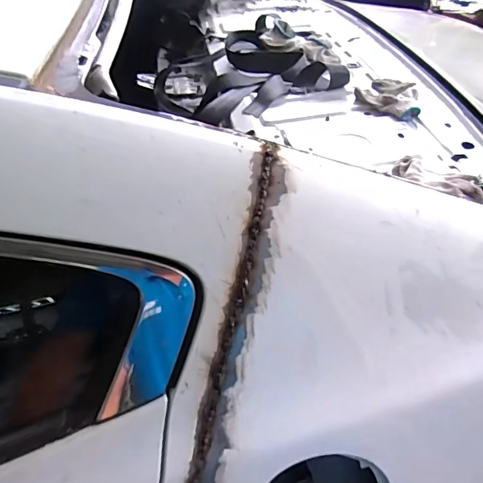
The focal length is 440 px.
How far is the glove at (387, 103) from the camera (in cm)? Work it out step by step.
Edges: (354, 93), (418, 103)
Actual size: about 12.9 cm
Size in the image = sqrt((418 - 354)^2 + (103 - 93)^2) = 65 px
Depth = focal length * actual size / size in the image = 440 * 12.9 / 65 = 87.3 cm
